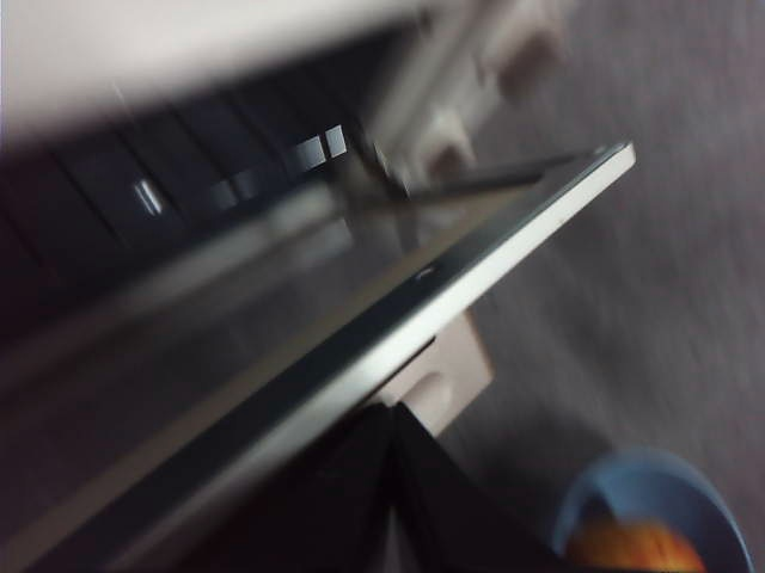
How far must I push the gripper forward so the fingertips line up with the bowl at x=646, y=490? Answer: 132mm
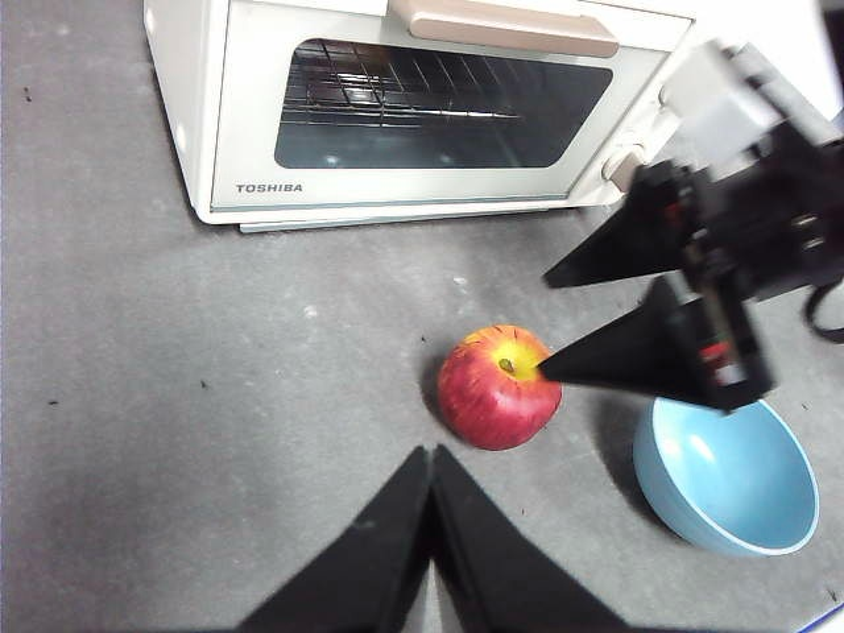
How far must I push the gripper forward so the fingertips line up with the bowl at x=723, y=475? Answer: 252mm
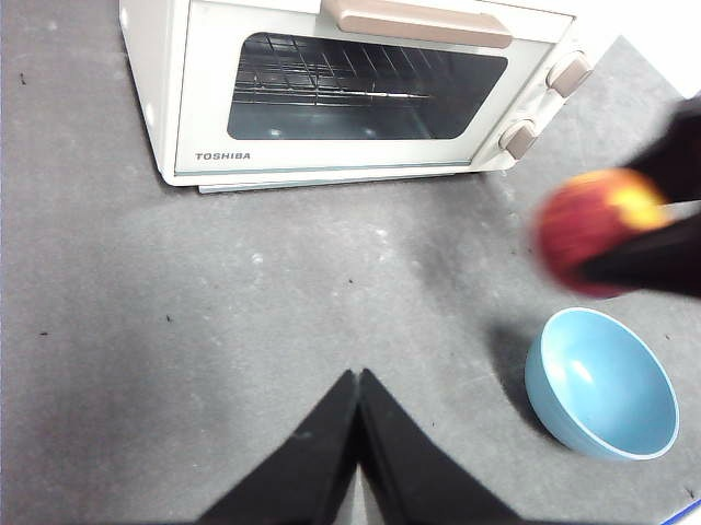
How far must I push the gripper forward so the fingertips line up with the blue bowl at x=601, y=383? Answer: 259mm
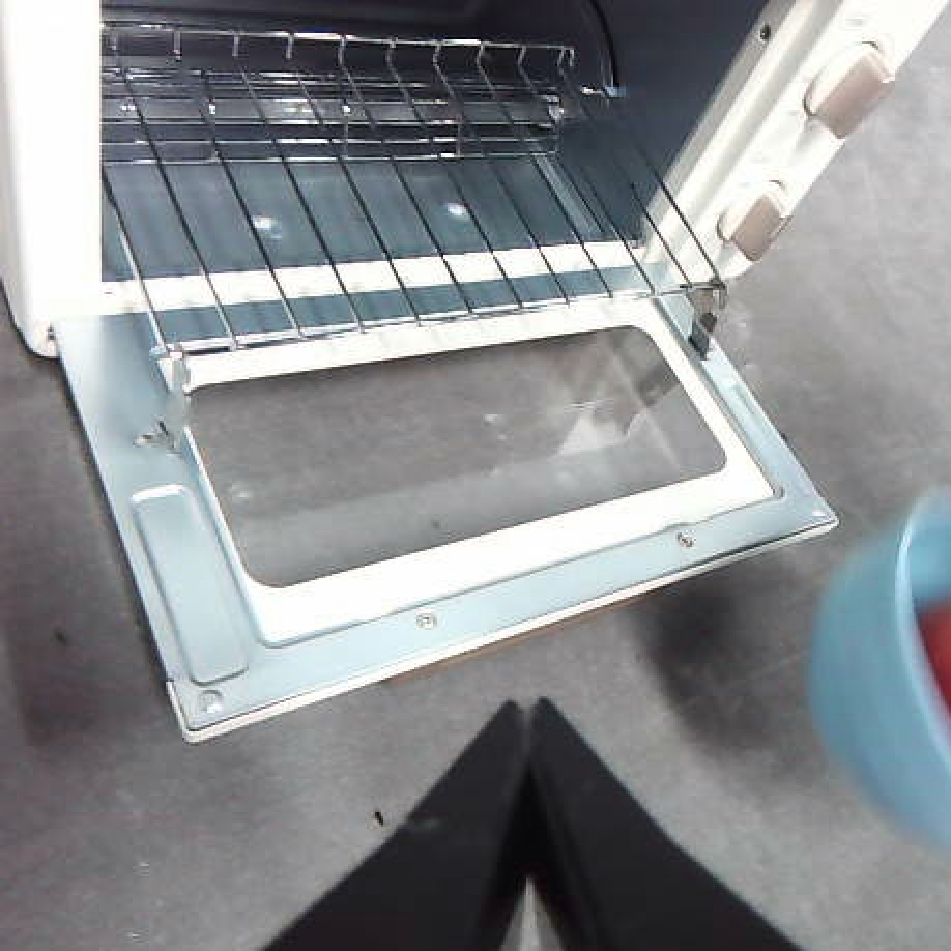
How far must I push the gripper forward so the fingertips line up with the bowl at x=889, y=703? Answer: 154mm
